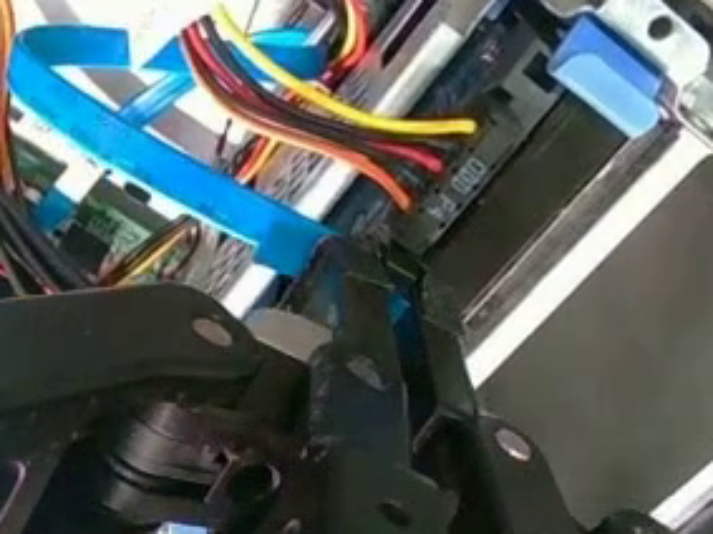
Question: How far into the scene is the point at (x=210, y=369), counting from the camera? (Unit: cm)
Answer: 10.5

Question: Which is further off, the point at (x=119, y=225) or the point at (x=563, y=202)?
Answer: point at (x=119, y=225)

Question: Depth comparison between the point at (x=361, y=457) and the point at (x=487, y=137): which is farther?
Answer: point at (x=487, y=137)

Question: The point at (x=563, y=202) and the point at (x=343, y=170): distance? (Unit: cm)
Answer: 3.5

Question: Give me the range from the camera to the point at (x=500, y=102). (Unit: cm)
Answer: 15.3

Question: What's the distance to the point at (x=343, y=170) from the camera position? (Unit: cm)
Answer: 16.5

